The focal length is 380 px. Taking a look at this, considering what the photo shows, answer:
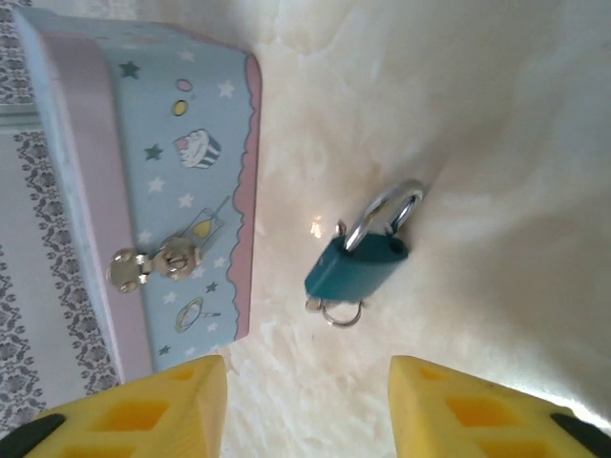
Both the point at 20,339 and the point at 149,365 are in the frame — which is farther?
the point at 20,339

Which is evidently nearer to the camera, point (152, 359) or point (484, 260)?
point (484, 260)

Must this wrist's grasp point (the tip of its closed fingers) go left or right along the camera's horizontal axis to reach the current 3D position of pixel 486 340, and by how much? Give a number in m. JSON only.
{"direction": "right", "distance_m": 0.047}

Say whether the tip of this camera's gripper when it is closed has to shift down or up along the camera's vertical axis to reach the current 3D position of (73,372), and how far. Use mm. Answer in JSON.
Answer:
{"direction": "down", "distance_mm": 230}

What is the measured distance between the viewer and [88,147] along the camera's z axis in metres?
0.129

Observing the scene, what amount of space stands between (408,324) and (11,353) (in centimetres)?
80.1

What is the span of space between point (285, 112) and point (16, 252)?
0.767m

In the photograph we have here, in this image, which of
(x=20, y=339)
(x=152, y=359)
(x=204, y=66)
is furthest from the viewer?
(x=20, y=339)

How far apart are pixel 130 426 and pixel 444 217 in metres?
0.088

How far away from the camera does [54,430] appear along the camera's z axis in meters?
0.061

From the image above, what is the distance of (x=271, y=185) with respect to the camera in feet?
0.561

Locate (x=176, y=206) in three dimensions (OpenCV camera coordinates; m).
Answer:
(-0.056, -0.011, 0.161)

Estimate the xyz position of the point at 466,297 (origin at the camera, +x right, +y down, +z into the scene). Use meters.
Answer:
(0.043, 0.017, 0.101)

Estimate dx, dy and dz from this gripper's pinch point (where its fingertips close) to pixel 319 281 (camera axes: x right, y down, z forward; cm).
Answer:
(0.4, -2.1, 2.3)

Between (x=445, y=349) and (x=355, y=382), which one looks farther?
(x=355, y=382)

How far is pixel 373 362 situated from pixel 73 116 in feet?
0.442

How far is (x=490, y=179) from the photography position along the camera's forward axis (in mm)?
88

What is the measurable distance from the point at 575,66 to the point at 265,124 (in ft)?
0.382

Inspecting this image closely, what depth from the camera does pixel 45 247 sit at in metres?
0.719

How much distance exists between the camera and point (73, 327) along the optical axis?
0.718 meters

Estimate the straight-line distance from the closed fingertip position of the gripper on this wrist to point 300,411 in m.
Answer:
0.125

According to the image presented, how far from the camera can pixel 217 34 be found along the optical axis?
179 millimetres

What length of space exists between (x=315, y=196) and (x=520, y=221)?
3.04 inches

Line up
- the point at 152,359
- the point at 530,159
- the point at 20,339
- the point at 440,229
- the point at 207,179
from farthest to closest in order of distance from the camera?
the point at 20,339, the point at 152,359, the point at 207,179, the point at 440,229, the point at 530,159

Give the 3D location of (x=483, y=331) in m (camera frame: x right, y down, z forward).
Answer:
(0.047, 0.026, 0.099)

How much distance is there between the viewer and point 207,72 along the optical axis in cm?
14.4

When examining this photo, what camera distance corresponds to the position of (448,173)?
97 mm
